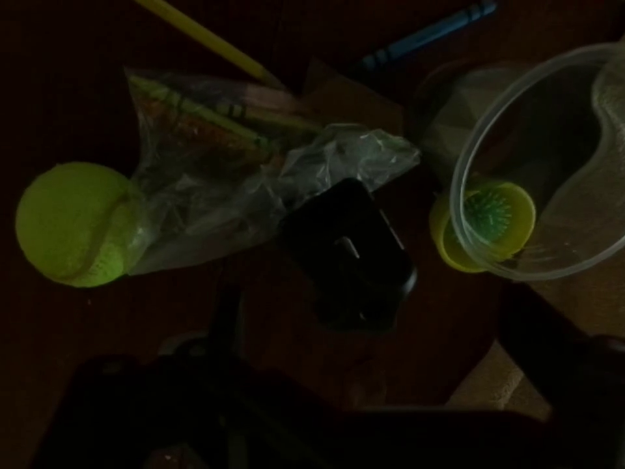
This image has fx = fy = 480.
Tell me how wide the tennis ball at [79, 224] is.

5.9 cm.

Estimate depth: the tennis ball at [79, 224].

22.2 cm.

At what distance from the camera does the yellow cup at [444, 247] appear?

28.3 cm.

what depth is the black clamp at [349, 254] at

20.4 cm.

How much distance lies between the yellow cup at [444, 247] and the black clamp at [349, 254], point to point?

10.3 cm.

